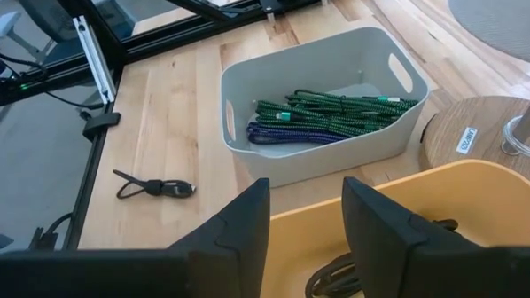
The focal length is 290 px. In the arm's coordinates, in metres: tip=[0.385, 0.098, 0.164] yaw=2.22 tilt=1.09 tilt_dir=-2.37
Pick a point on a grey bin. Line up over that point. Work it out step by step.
Grey bin: pixel (310, 63)
Where the gripper would land: (339, 286)
Gap right in the image ≈ -0.001 m
Gap up in the image ≈ 0.244 m
Image right, in the arm's axes = (cos(yaw), sin(yaw)) = (cos(2.22), sin(2.22)) = (-0.605, 0.797)
Image up, in the arm's axes = (-sin(yaw), cos(yaw)) = (-0.797, -0.605)
Move = gap right × image right + gap up × image up = -0.001 × (-0.605, 0.797) + 0.244 × (-0.797, -0.605) = (-0.194, -0.148) m
Target = tip + move = (0.385, 0.098) + (-0.194, -0.148) = (0.191, -0.050) m
Length of the move = √((-0.194)² + (-0.148)²) = 0.244 m
Lined up already (within 0.02 m)? 0.244 ≥ 0.02, so no
